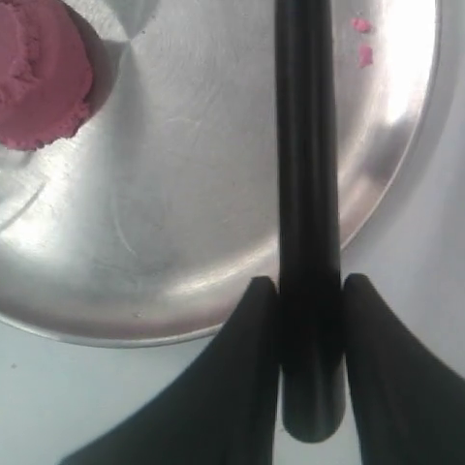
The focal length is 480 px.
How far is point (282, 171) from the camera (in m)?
0.115
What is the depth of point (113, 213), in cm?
22.2
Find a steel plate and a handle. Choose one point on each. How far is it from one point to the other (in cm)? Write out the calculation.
Steel plate: at (134, 228), depth ≈ 22.2 cm
Handle: at (311, 286), depth ≈ 10.9 cm
Gap across the image ≈ 8.0 cm
Depth gap = 22.2 - 10.9 = 11.3 cm
Straight-line distance = sqrt(gap across the image^2 + depth gap^2) = sqrt(8.0^2 + 11.3^2) = 13.8 cm
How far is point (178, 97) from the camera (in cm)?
22.1
